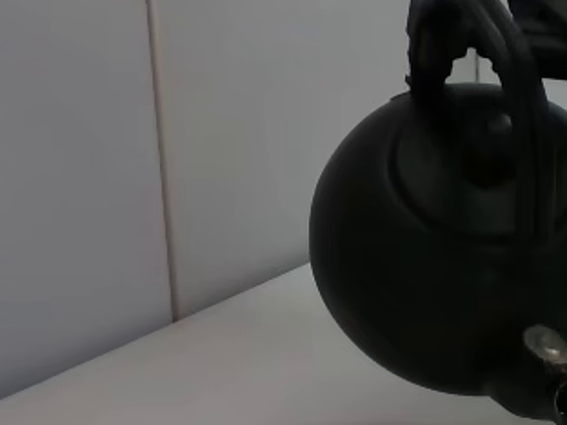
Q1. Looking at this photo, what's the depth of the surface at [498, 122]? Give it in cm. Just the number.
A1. 35.8

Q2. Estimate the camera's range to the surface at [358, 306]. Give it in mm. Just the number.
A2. 371

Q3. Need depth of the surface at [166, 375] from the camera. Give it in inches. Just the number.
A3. 22.4

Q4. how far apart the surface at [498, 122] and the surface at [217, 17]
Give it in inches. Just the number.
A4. 12.6

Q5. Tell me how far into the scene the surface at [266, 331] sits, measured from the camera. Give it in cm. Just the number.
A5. 61.7

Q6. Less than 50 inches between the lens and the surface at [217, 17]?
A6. yep

